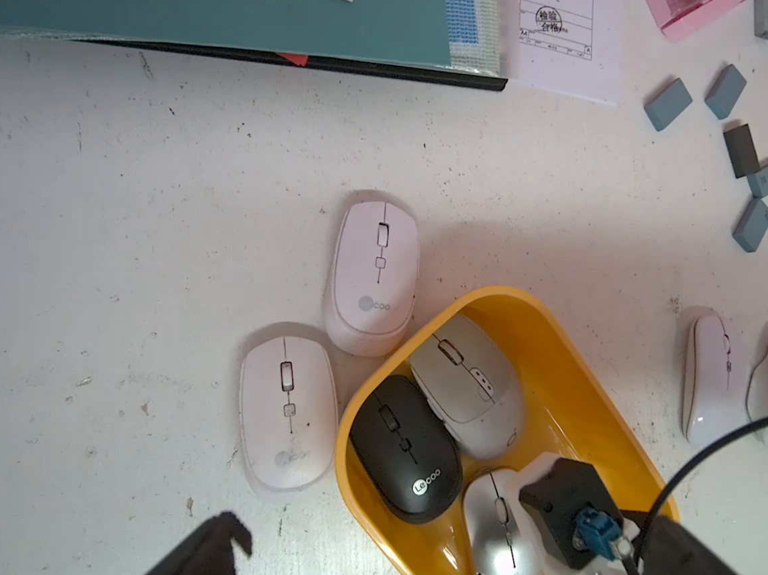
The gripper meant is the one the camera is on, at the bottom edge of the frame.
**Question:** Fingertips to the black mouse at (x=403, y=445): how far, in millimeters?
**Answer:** Around 210 millimeters to the black mouse at (x=403, y=445).

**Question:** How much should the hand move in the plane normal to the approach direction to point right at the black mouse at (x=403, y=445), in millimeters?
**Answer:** It's 23 millimeters to the left and 132 millimeters down in the gripper's frame.

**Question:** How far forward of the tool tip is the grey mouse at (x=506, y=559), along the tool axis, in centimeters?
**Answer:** Close to 13.6 centimeters.

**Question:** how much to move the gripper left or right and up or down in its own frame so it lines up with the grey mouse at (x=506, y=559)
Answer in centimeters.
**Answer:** To center the grey mouse at (x=506, y=559) on the tool axis, the gripper moves 4.7 centimeters to the right and 20.5 centimeters down.

